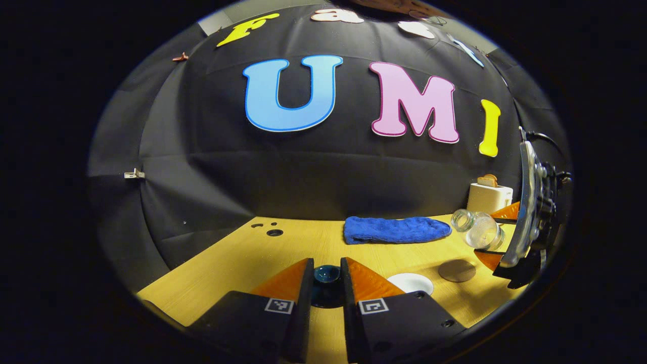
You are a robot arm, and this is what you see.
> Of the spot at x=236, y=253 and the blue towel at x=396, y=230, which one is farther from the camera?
The blue towel at x=396, y=230.
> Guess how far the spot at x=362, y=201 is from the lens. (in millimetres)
It's about 513 mm away.
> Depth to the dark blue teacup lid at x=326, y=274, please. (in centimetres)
It's 11.8 cm away.
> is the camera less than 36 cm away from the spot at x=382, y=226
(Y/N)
N
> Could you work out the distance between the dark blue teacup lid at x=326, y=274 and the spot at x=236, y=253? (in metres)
Estimated: 0.315 m.
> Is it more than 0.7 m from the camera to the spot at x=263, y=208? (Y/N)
N
